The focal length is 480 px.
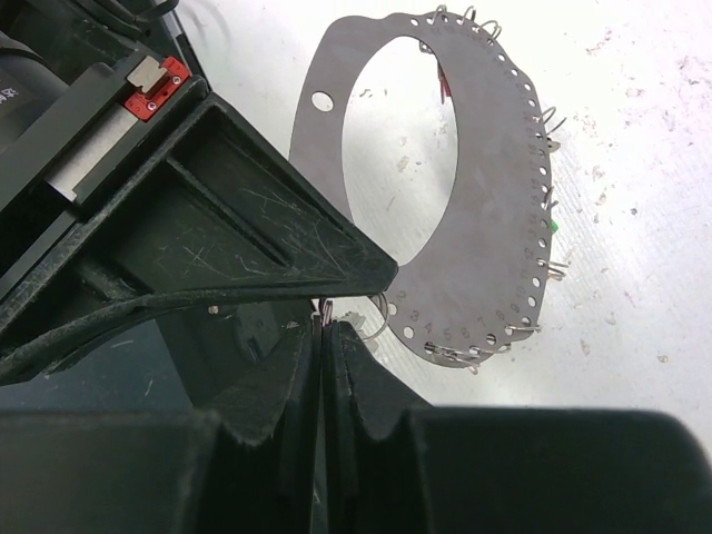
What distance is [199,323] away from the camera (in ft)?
1.285

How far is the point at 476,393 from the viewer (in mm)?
339

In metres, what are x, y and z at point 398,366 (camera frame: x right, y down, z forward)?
(0.030, 0.072, 0.352)

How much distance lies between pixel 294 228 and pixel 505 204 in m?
0.093

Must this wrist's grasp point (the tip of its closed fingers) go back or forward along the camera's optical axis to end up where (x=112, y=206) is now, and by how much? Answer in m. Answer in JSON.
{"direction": "back", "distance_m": 0.021}

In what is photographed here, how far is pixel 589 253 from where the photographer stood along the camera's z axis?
1.058 feet

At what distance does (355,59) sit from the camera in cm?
19.5

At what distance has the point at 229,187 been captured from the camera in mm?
148

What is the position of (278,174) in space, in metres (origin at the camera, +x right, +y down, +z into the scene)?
(-0.024, -0.029, 0.150)

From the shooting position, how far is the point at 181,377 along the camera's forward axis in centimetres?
39.6

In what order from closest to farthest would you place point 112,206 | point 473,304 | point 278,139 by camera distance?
point 112,206 → point 473,304 → point 278,139

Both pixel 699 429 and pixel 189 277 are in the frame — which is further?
pixel 699 429

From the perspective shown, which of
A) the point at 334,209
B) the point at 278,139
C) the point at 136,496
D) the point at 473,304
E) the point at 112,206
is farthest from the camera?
the point at 278,139

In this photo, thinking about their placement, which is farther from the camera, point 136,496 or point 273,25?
point 273,25

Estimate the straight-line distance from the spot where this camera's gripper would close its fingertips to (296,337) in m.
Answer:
0.030

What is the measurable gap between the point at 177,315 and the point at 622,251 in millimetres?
334

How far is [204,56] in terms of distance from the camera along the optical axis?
0.397 meters

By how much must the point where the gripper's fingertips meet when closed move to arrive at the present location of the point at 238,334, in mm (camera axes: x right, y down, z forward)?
(-83, 36, 234)

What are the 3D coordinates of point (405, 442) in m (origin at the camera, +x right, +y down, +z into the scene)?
(0.004, 0.014, 0.040)

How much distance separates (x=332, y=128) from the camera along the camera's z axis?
0.582 ft

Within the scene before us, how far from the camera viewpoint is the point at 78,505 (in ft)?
0.093

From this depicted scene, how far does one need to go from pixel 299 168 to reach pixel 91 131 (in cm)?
6.7

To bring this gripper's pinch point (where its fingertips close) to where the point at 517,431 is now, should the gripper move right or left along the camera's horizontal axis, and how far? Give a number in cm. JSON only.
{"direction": "right", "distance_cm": 2.2}

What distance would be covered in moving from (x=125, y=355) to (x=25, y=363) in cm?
31.7

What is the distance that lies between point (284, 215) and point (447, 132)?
227 millimetres

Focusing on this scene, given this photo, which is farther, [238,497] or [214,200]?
[214,200]

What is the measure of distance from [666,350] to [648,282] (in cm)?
4.4
